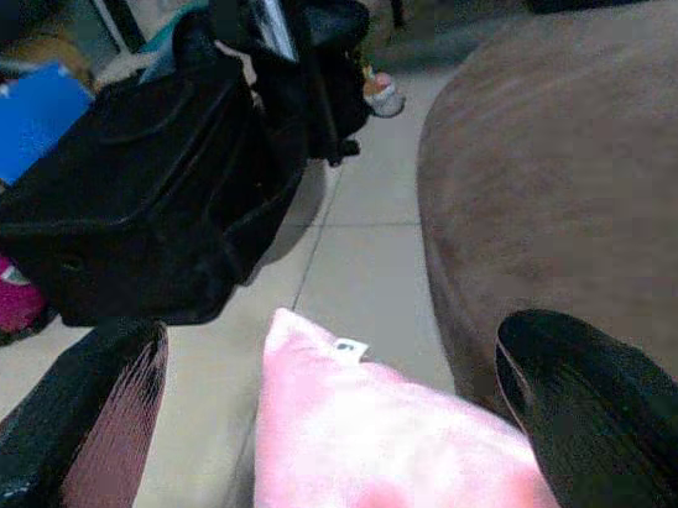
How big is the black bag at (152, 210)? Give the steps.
Physical span ≈ 49.9 cm
Edge pixels: (54, 305), (255, 111)
Span in the image = √((255 − 54)² + (305 − 111)²) = 279 px
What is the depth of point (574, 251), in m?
0.24
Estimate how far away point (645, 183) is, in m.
0.23
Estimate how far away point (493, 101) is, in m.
0.34
